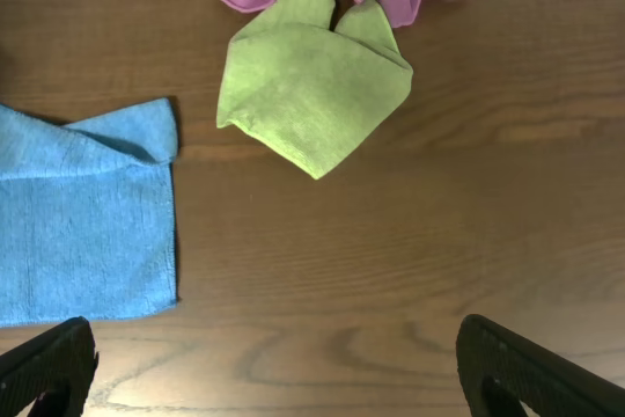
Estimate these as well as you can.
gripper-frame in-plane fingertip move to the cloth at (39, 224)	9.3 in left and 4.0 in down
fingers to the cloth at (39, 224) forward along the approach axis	10.4 in
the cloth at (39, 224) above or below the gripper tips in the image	above
